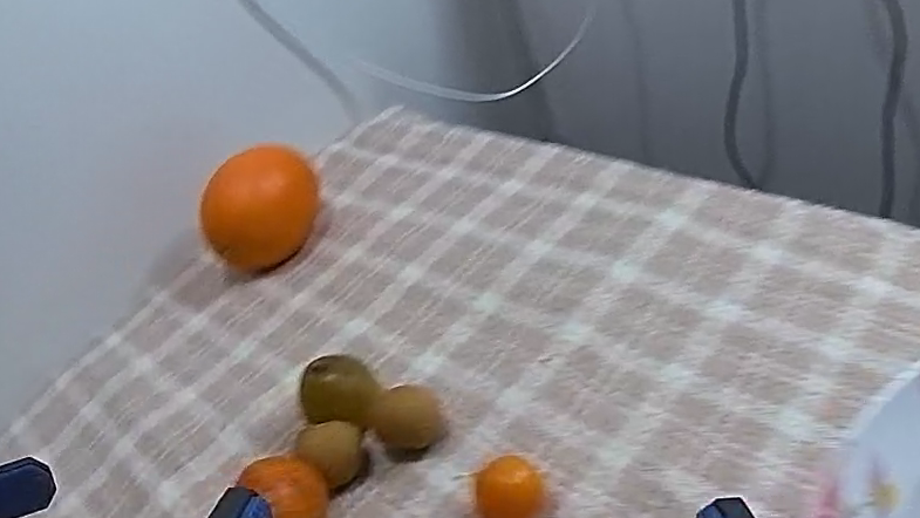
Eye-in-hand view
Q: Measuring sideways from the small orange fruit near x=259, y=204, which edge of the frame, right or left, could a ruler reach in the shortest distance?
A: Left
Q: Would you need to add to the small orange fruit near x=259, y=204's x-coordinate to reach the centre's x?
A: Yes
